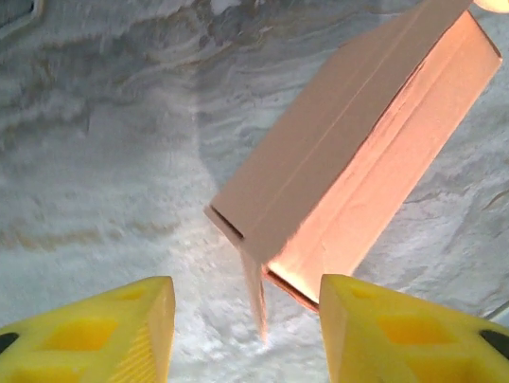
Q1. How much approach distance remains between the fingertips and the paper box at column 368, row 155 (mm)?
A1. about 70 mm

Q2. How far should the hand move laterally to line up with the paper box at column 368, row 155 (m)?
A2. right: 0.051 m

